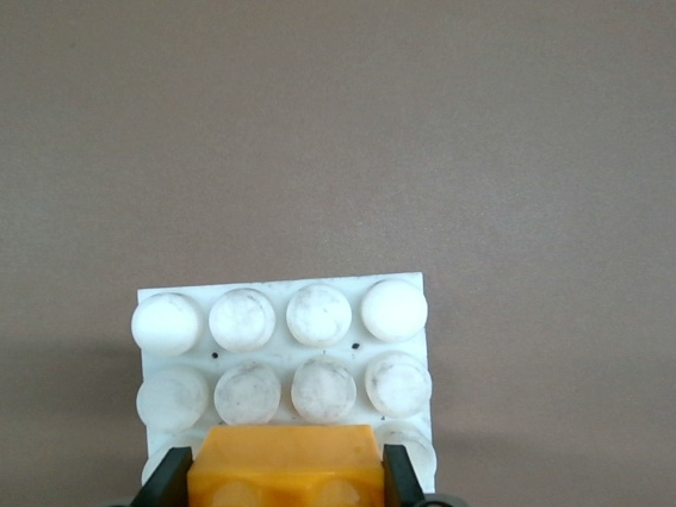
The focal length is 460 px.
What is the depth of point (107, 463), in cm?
21.1
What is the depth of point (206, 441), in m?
0.16
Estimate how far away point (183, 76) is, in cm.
21.0
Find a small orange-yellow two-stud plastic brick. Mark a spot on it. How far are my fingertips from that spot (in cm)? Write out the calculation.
Where the fingertips would meet: pixel (288, 466), depth ≈ 16.4 cm
Small orange-yellow two-stud plastic brick: pixel (278, 492), depth ≈ 13.9 cm
Ahead = object depth - fingertip depth = 13.9 - 16.4 = -2.5 cm
Right of the fingertips ≈ -0.1 cm
Down from the fingertips ≈ -0.2 cm
Distance = sqrt(ahead^2 + right^2 + down^2) = sqrt((-2.5)^2 + (-0.1)^2 + (-0.2)^2) = 2.5 cm
